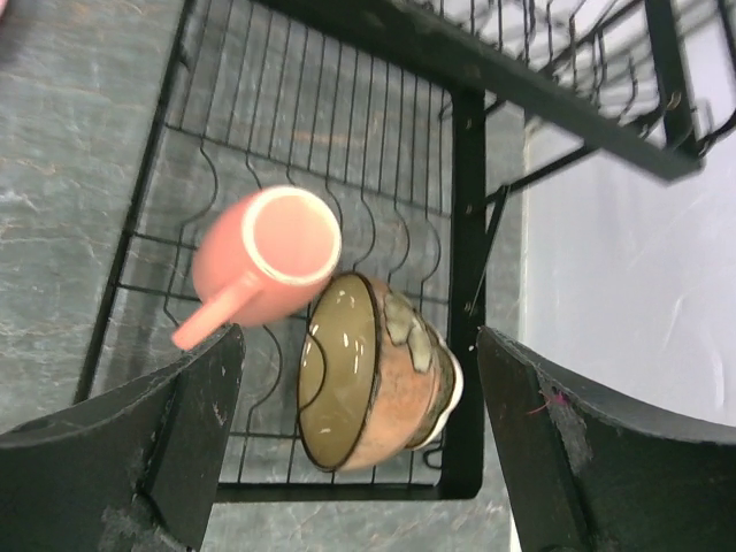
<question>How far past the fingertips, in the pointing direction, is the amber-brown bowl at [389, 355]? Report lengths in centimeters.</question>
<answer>4.7</answer>
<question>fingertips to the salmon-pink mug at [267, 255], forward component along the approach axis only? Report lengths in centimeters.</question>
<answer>8.5</answer>
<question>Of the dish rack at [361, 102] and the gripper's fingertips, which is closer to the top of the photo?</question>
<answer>the dish rack at [361, 102]</answer>
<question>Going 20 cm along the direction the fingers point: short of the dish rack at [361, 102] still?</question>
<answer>yes</answer>
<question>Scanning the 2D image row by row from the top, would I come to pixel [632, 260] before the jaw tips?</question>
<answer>yes</answer>
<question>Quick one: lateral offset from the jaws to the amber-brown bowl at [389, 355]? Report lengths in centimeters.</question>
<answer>right 1.5</answer>
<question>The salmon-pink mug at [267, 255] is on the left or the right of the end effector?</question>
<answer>left</answer>
